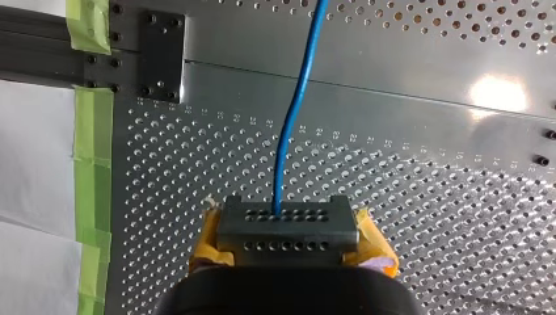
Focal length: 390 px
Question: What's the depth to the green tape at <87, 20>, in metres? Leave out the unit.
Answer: 0.456

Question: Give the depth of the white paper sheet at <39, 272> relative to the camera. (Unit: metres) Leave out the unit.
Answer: 0.577

